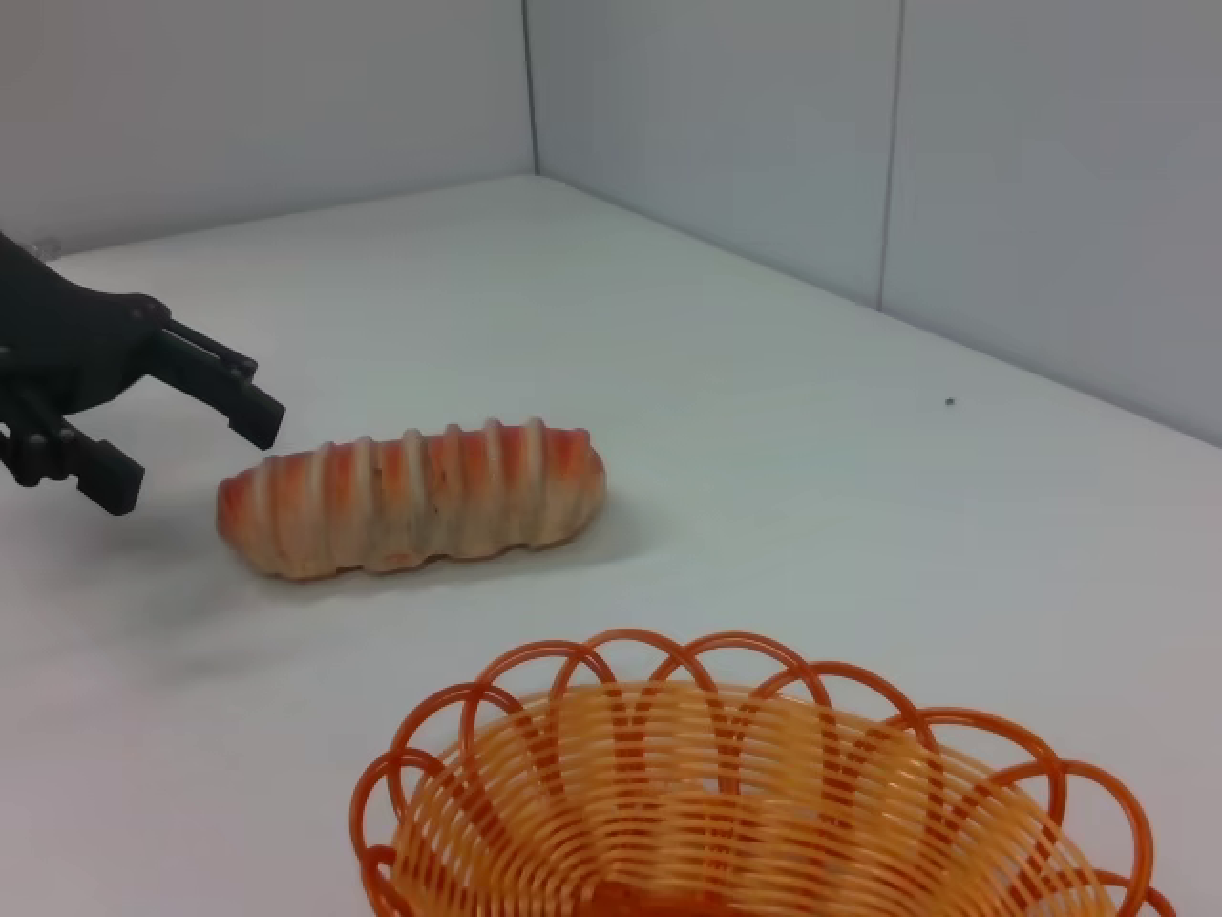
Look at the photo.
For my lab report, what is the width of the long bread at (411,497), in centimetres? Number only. 5.0
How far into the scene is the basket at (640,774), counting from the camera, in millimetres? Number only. 306
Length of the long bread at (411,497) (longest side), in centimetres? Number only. 14.4
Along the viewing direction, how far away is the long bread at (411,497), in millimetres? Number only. 419
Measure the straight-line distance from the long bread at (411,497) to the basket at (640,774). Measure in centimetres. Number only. 15.6
